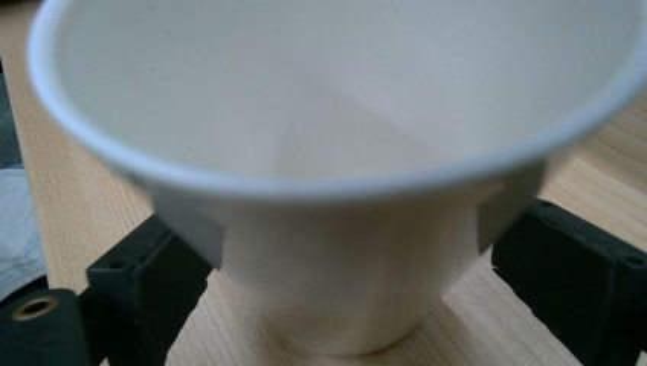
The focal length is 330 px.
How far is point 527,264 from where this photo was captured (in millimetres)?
77

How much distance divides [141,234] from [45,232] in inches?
4.26

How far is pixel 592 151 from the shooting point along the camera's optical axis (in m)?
0.148

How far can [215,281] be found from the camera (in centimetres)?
12.5

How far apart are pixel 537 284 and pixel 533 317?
4.9 centimetres

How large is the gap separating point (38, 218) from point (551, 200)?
22.1cm

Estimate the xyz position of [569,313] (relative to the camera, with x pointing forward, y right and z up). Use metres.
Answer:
(0.067, 0.050, -0.027)

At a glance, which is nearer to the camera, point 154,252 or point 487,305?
point 154,252

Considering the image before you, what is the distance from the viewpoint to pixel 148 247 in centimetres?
6.6

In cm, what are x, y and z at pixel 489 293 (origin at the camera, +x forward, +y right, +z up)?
(11.7, 5.9, -3.9)

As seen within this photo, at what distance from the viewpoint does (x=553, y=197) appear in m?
0.137

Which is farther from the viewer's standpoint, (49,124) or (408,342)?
(49,124)

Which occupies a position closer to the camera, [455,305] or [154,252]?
[154,252]

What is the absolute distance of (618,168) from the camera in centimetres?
14.2

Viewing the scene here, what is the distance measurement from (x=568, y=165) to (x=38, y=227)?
0.767 feet

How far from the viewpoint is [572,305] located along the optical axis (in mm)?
66

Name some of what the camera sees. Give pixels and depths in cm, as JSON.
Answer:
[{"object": "wooden table", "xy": [83, 200], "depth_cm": 15.1}]

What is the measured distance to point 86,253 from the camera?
0.135 metres
